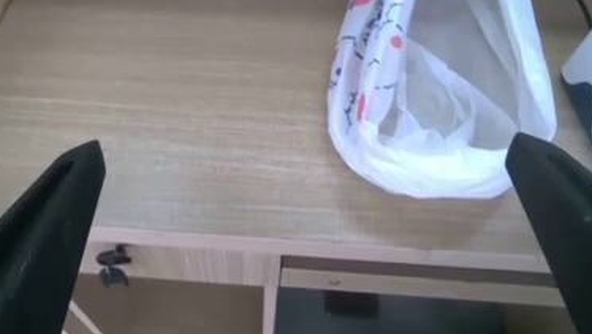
The depth of the bag at (437,57) is 54.1 cm.
The distance from the camera to the point at (480,282) exceeds that to the point at (440,185) by 13.0 cm.
The direct distance between the bag at (437,57) and the point at (488,223) works out to 18.1 cm.
The camera sees the point at (537,268) at a depth of 44.9 cm.
Measured from the camera, the point at (488,223) is 45.2 cm away.
